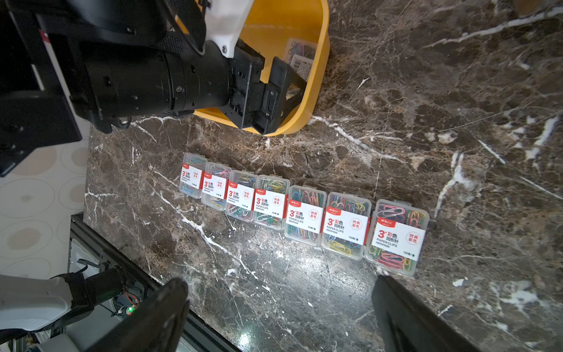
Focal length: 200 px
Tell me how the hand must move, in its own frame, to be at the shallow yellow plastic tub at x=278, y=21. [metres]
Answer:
Left: 0.006 metres, up: 0.146 metres and forward: 0.281 metres
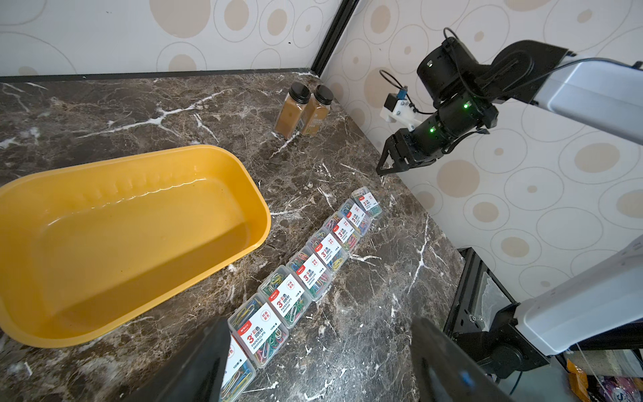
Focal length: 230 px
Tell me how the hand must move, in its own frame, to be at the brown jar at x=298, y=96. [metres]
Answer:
Left: 0.039 metres, up: 0.060 metres and forward: 0.410 metres
